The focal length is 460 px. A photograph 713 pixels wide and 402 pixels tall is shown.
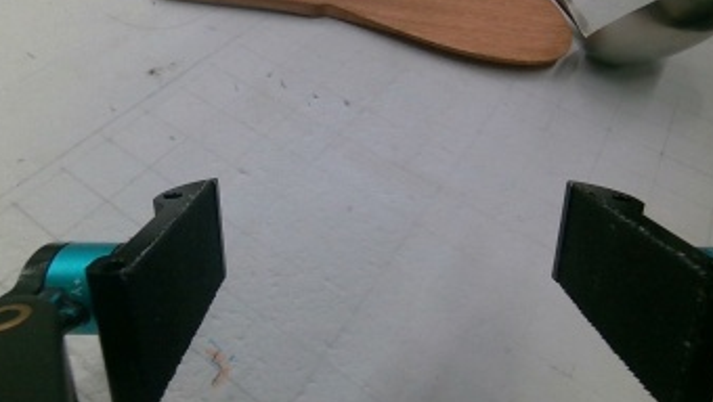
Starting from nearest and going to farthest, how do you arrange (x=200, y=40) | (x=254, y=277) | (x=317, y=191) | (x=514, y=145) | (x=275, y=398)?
(x=275, y=398) → (x=254, y=277) → (x=317, y=191) → (x=514, y=145) → (x=200, y=40)

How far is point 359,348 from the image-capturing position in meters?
0.139

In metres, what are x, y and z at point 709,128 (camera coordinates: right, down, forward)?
(0.167, -0.034, 0.216)

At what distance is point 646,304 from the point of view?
76 millimetres

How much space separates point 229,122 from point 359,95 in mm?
59

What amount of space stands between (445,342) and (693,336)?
82 millimetres

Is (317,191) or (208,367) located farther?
(317,191)

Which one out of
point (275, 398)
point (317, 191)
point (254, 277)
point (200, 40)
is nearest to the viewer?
point (275, 398)

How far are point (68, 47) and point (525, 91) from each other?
0.715ft

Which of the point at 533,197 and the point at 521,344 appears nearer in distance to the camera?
the point at 521,344

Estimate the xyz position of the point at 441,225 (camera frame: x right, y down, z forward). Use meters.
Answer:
(0.031, 0.009, 0.168)

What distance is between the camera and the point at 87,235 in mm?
151

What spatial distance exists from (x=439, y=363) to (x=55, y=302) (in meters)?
0.105

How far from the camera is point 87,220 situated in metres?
0.155

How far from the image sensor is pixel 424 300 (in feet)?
0.493

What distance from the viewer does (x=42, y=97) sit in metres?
0.187

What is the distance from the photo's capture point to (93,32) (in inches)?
8.46

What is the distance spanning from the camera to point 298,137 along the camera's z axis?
187 mm

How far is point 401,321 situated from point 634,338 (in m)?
0.075

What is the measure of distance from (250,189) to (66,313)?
10.1cm

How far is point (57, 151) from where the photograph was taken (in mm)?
171

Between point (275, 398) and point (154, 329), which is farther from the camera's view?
point (275, 398)

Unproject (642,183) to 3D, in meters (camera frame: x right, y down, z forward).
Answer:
(0.119, -0.008, 0.191)
